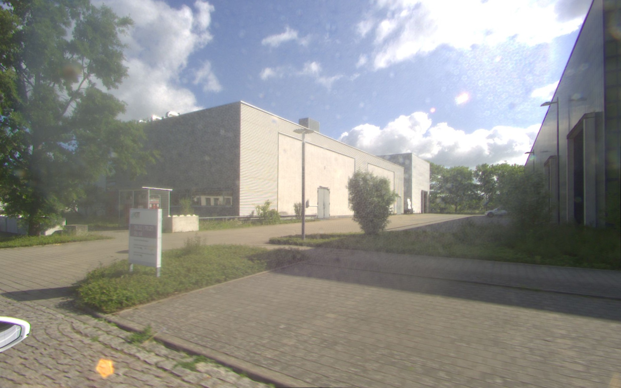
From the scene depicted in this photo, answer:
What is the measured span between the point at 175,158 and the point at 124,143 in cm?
1479

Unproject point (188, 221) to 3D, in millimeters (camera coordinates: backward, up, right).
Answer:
(-16541, -1099, -6403)

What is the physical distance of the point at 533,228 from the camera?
31.9 ft

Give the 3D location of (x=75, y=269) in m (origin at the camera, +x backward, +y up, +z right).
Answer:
(-7.15, -1.51, -5.29)

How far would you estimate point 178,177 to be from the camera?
26.9m

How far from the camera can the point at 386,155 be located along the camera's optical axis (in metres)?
67.9

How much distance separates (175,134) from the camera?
27.3 metres

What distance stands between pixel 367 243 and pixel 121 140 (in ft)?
34.6

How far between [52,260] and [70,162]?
5.54 meters

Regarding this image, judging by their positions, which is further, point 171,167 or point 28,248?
point 171,167

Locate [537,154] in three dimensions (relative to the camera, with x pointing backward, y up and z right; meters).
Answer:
(-40.63, 5.57, 29.04)

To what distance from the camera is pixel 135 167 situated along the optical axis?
616 inches

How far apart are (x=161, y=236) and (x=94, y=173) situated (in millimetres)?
9632

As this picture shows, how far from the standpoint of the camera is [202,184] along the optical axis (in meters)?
25.3

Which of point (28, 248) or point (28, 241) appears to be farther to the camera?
point (28, 241)

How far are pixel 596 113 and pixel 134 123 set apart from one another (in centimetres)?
1988

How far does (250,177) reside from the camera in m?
24.0

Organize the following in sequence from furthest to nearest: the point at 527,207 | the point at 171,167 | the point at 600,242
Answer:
the point at 171,167 → the point at 527,207 → the point at 600,242

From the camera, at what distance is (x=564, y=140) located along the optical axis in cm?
2194

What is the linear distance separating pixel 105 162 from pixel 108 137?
1.32 meters

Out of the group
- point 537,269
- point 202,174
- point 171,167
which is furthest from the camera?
point 171,167

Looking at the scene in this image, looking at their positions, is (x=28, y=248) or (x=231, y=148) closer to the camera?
(x=28, y=248)

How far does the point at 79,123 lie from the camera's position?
12.0 metres
